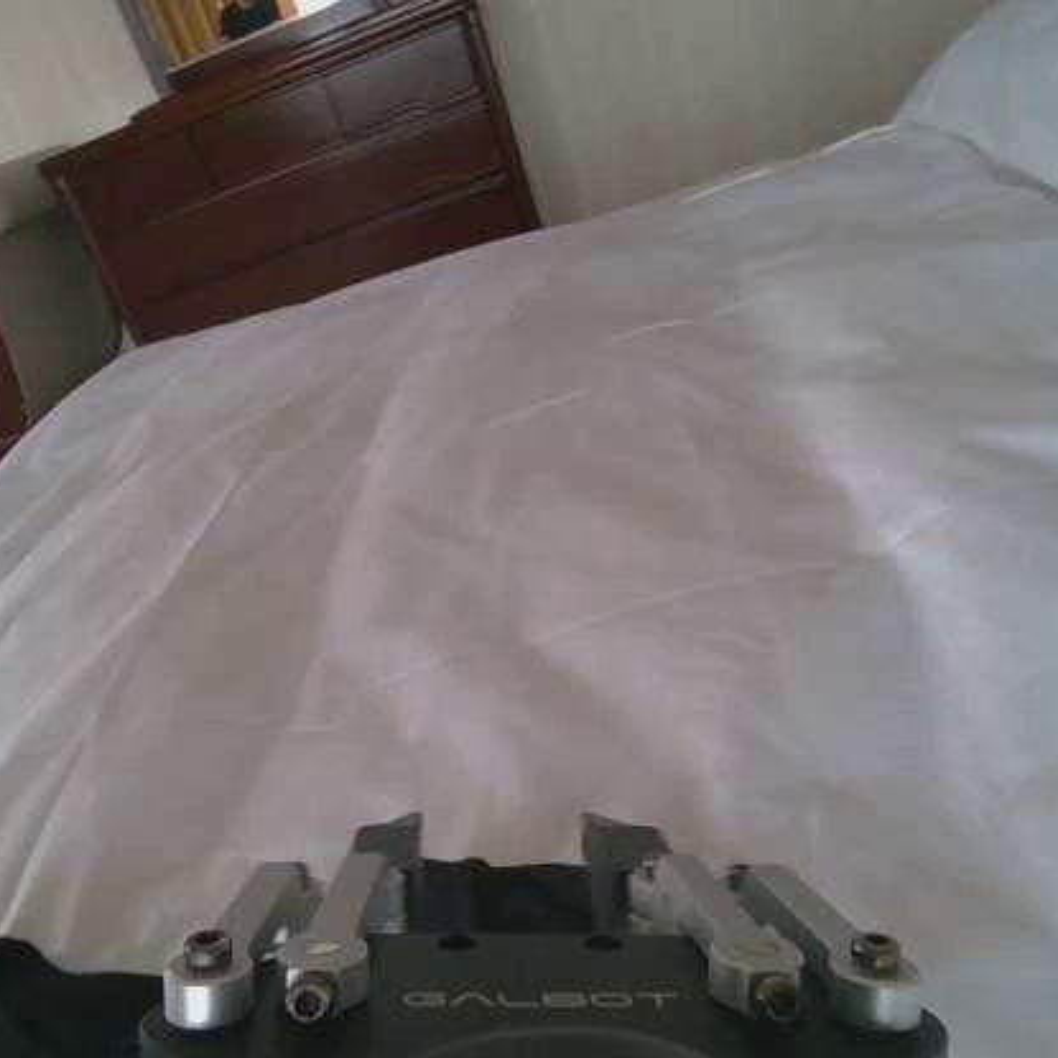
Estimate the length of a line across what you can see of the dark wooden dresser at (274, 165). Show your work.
Actual size ≈ 108.8 cm
Opposite edges: (83, 226), (501, 94)
Size in the image = √((501 - 83)² + (226 - 94)²) = 438 px
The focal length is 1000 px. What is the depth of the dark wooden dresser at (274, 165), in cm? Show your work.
Depth = focal length · actual size / size in the image = 1000 · 108.8 / 438 = 248.4 cm
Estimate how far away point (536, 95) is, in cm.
271.2
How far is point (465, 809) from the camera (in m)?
0.37
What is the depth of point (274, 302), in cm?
258.9
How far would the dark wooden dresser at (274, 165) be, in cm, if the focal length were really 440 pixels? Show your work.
Depth = focal length · actual size / size in the image = 440 · 108.8 / 438 = 109.3 cm
